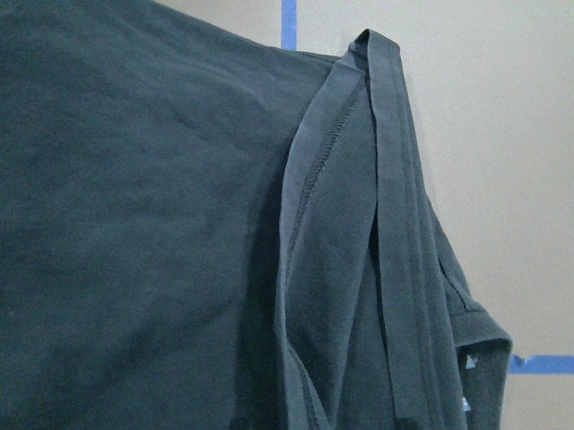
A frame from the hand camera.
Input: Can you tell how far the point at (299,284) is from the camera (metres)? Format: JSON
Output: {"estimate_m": 0.197}
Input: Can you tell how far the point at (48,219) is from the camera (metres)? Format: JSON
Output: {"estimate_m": 0.180}
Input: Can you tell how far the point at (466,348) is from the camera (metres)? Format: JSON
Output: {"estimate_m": 0.209}
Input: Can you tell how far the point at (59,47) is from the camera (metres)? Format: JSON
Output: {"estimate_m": 0.214}
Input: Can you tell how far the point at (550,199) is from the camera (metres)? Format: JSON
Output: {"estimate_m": 0.274}
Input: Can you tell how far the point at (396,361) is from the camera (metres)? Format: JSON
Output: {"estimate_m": 0.192}
